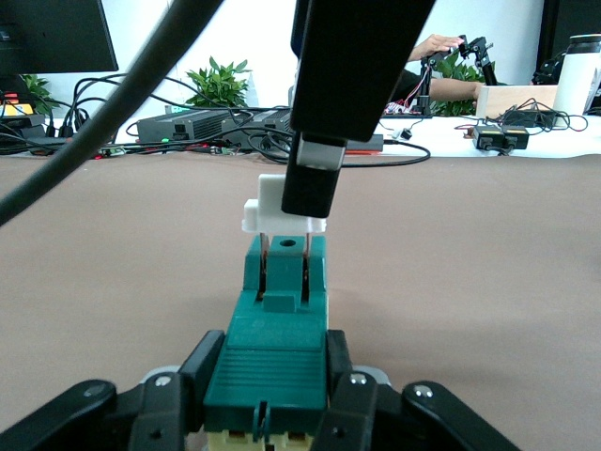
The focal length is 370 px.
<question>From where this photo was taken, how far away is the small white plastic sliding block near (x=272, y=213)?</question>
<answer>18.7 cm</answer>
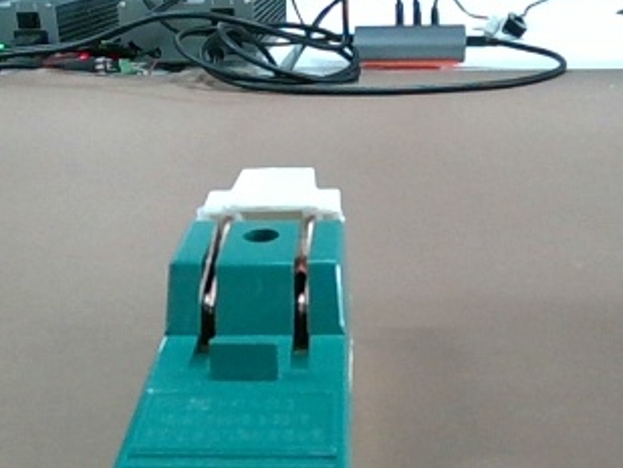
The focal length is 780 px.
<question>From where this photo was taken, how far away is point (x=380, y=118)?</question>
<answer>48.9 cm</answer>
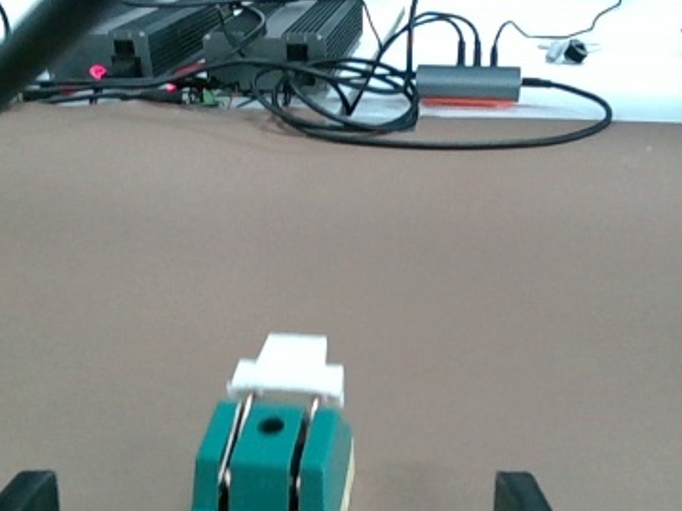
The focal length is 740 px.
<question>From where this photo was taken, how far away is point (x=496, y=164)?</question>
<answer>53.2 cm</answer>
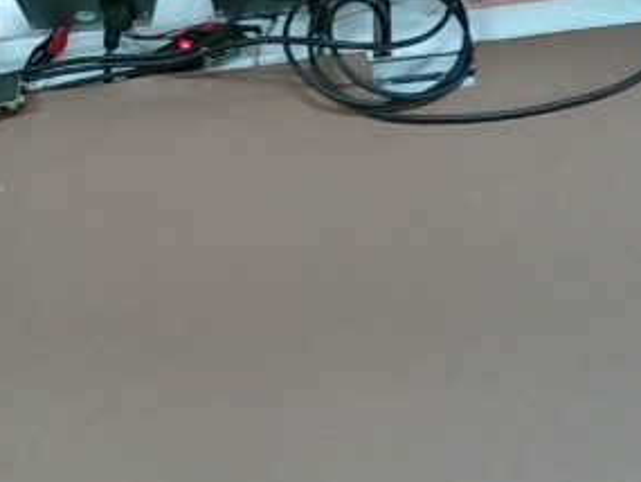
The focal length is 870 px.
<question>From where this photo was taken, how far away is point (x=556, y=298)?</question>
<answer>57.5 cm</answer>
